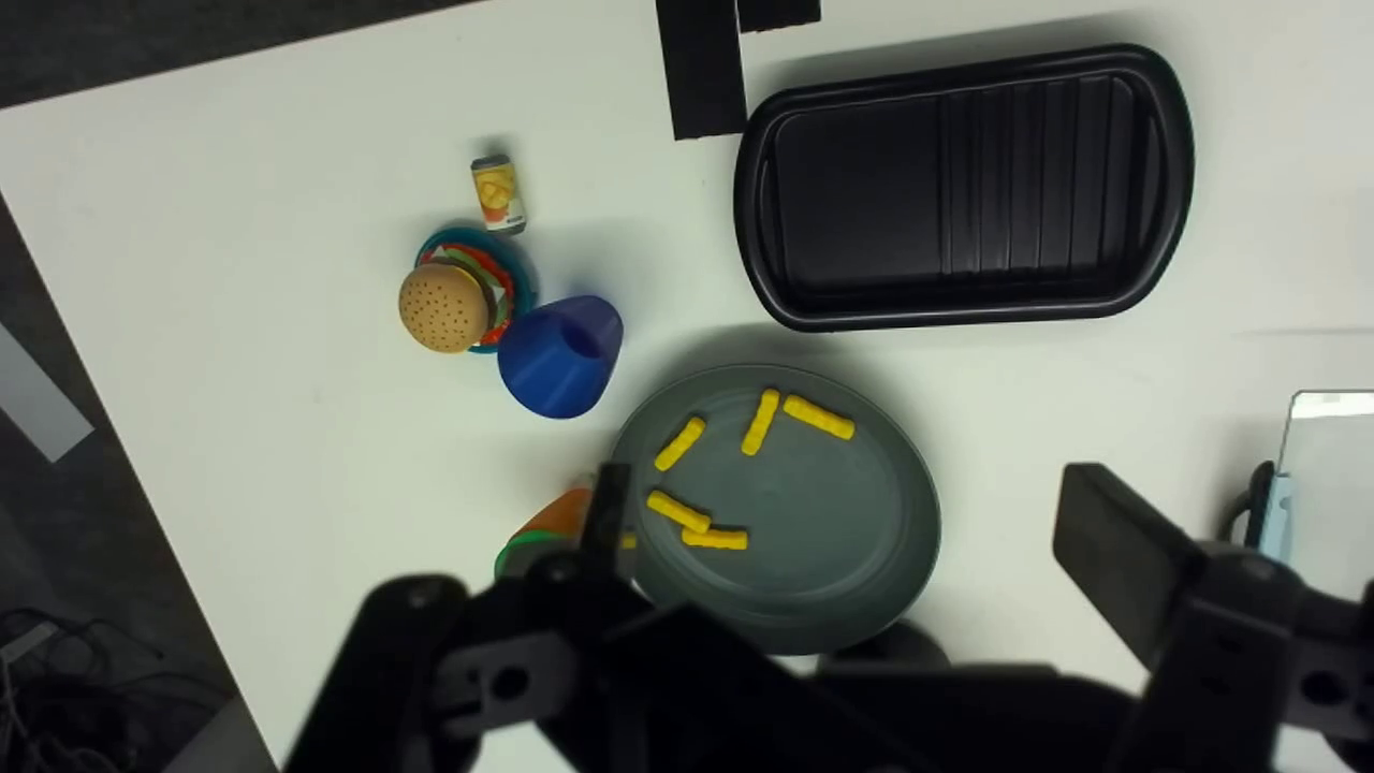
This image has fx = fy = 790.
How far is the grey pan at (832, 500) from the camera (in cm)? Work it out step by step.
Real span ≈ 23.3 cm
Edge pixels: (638, 534), (931, 481)
Span in the image = √((931 − 638)² + (534 − 481)²) = 298 px
Distance from the camera = focal length × real span / span in the image = 790 × 23.3 / 298 = 61.8 cm
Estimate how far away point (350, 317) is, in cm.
64.4
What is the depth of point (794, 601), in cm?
63.0
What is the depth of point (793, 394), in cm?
56.4
